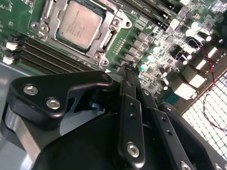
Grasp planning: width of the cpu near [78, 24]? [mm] 39 millimeters.
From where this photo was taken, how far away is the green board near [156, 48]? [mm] 188 millimeters.
